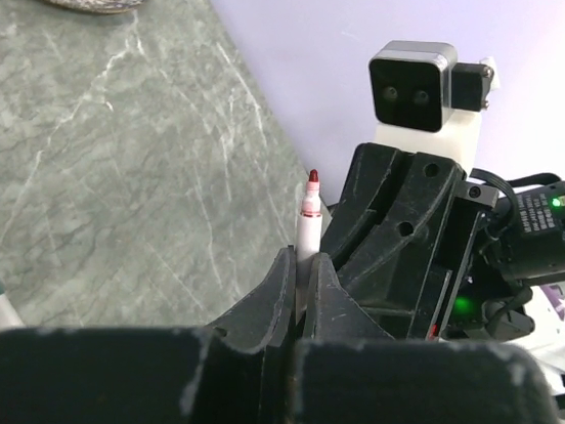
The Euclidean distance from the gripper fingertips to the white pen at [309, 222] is 2.1cm.
